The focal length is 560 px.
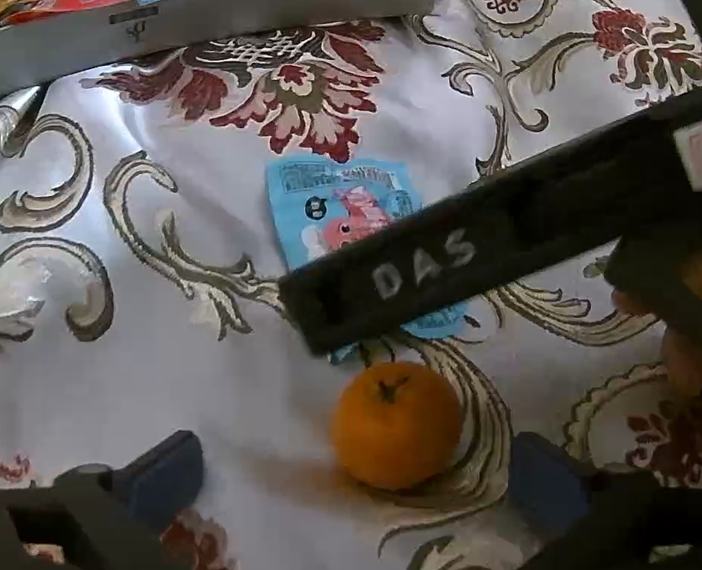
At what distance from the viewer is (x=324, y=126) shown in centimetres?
23.6

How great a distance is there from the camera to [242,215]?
8.30 inches

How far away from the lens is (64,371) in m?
0.160

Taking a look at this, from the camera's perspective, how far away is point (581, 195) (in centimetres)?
10.3

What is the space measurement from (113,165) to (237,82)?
73 millimetres

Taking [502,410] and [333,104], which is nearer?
[502,410]

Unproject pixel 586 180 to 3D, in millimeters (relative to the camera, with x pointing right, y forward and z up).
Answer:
(47, 102, 21)

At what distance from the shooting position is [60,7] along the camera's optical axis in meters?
0.198

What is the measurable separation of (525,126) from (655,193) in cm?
20.4

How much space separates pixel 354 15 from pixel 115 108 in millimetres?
148

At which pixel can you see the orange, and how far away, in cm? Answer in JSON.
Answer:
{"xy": [396, 424], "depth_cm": 14.3}

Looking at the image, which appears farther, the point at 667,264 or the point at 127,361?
the point at 127,361

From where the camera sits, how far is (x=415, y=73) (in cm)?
27.0

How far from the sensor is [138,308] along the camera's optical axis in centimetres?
17.7

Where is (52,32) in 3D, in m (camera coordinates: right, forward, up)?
(-0.134, 0.205, 0.115)

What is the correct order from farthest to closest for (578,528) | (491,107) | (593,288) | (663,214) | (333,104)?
(491,107) → (333,104) → (593,288) → (663,214) → (578,528)

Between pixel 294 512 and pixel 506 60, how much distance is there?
28.3 centimetres

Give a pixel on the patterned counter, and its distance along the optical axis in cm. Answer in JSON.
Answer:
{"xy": [52, 233], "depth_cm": 17.1}

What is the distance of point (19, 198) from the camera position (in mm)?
177
